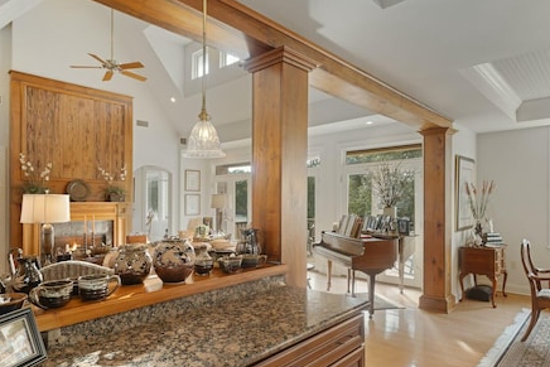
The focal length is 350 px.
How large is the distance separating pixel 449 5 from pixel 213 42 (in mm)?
1384

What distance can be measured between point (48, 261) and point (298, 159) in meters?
2.43

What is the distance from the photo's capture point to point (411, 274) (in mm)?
5798

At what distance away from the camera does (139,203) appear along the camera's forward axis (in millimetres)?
7490

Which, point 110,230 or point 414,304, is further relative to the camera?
point 110,230

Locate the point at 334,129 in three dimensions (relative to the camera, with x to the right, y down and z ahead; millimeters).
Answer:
(1016, -919, 6076)

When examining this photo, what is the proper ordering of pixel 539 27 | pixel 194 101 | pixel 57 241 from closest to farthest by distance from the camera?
pixel 539 27
pixel 57 241
pixel 194 101

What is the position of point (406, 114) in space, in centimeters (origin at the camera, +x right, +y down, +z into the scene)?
(144, -75, 392)

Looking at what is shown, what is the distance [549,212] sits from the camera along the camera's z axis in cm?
527

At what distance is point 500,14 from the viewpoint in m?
2.13

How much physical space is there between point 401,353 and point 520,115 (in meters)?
3.81

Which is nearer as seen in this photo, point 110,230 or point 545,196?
point 545,196

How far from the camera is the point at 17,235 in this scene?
214 inches

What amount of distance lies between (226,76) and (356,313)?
512 cm

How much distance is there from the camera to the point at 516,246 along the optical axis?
555 cm

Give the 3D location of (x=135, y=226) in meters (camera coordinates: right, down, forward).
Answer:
(-3.00, 0.93, 7.40)

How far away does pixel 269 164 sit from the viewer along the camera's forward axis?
231 centimetres

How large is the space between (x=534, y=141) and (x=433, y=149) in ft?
6.28

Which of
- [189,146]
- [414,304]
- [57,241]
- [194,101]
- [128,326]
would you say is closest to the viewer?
[128,326]

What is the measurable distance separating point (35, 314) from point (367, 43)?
246cm

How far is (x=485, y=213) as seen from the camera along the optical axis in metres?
5.80

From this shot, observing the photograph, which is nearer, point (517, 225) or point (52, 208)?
point (52, 208)

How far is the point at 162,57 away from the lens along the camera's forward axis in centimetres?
680
